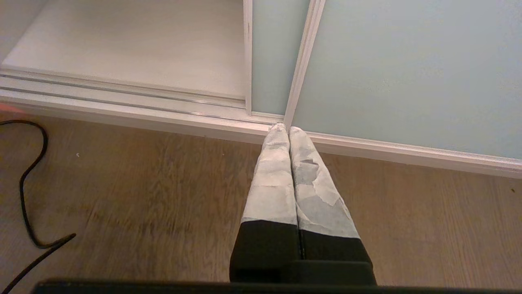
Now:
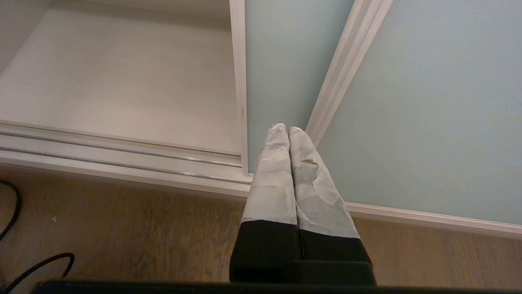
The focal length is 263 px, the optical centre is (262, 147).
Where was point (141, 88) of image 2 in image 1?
[154, 42]
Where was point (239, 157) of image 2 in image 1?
[243, 101]
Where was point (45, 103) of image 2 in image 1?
[67, 53]
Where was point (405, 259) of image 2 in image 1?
[392, 189]
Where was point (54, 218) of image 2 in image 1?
[77, 154]
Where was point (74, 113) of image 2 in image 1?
[93, 62]
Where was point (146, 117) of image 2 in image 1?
[158, 66]
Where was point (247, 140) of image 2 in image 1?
[251, 67]
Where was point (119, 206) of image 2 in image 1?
[135, 144]
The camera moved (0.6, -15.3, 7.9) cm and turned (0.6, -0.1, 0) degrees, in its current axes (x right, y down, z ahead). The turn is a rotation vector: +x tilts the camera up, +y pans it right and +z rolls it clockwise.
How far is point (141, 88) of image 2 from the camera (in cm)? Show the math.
In image 1: (154, 42)
Lens distortion: small
Without the rotation = (154, 42) rotated by (-0.6, 0.1, 0) degrees = (155, 45)
Parallax in y = 45 - 88 = -43 px
Pixels from centre = 45 - 147 = -102 px
Depth = (focal length * move down - pixels from centre * move ahead) / parallax = (263 * (-15.3) - (-102) * 7.9) / (-43) = (-4023.9 - (-805.8)) / (-43) = -3218.1 / (-43) = 74.8 cm
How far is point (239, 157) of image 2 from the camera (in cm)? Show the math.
In image 1: (243, 101)
Lens distortion: small
Without the rotation = (243, 101) rotated by (-0.6, 0.1, 0) degrees = (243, 104)
Parallax in y = 104 - 157 = -53 px
Pixels from centre = 104 - 147 = -43 px
Depth = (focal length * move down - pixels from centre * move ahead) / parallax = (263 * (-15.3) - (-43) * 7.9) / (-53) = (-4023.9 - (-339.7)) / (-53) = -3684.2 / (-53) = 69.5 cm
